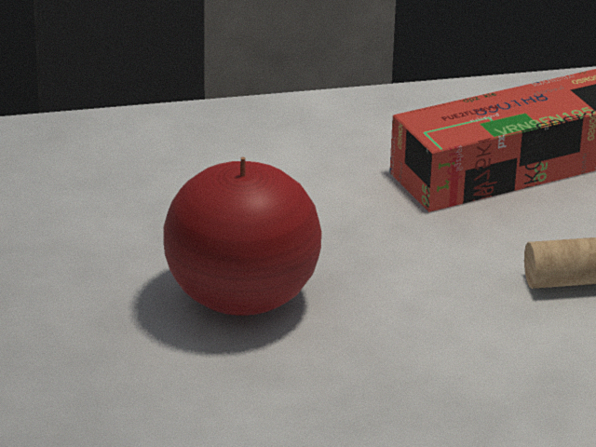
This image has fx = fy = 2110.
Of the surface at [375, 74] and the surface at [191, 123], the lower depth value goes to the surface at [191, 123].
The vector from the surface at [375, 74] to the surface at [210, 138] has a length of 1.70 m.
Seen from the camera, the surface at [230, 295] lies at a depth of 1.07 m.
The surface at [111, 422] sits 1.02 m from the camera.
